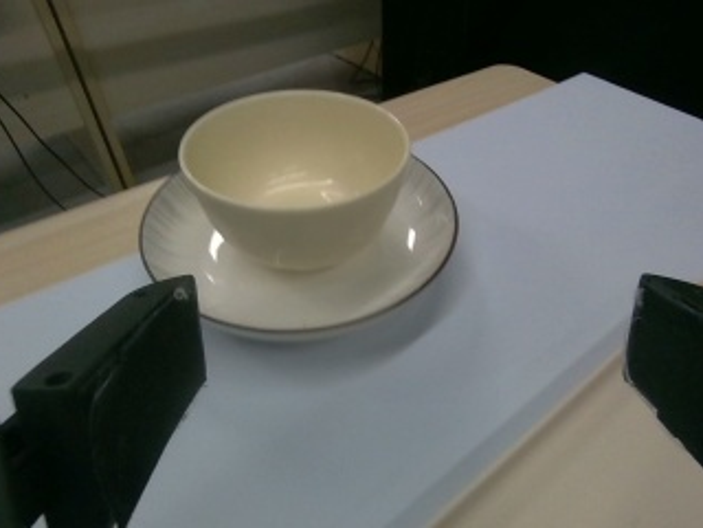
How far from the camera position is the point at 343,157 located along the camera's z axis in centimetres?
30.1

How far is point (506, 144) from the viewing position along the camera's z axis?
384 millimetres

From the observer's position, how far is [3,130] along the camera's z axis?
1.13m

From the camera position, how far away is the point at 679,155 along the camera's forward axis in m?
0.38

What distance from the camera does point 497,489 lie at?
0.617 feet

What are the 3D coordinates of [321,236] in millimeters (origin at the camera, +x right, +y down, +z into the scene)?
(-14, -13, 225)

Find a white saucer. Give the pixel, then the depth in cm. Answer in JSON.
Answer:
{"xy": [383, 280], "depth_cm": 26.8}

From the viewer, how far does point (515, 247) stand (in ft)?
0.98

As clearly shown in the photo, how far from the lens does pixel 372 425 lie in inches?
8.41

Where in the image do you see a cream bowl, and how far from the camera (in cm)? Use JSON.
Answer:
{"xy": [295, 177], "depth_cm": 32.1}

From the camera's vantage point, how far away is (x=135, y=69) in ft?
4.10

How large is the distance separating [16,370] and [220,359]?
0.10 m

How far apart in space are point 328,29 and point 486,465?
155.6 centimetres

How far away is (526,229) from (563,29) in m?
0.76

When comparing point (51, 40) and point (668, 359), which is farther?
point (51, 40)

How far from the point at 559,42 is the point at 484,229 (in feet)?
2.54

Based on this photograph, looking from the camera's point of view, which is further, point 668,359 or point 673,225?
point 673,225

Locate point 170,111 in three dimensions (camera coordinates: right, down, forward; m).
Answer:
(-0.593, -0.501, 1.567)

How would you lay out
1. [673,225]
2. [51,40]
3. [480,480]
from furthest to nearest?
[51,40], [673,225], [480,480]
